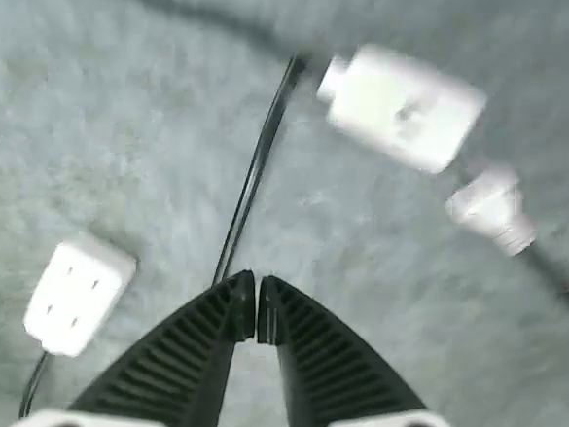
i need the depth for point (x=55, y=216) Roughly 200 millimeters.
Tell me how much more distant point (x=115, y=206) is than point (x=514, y=45). About 27 millimeters.
Range to point (x=421, y=119)? About 162 millimeters.
From the camera, how far is point (x=538, y=20)? Around 168 millimeters.
From this vantage point, how far off is point (x=153, y=20)? Estimated at 176 millimeters.
Estimate the distance that separates point (x=153, y=20) and point (x=421, y=119). ~112 millimeters
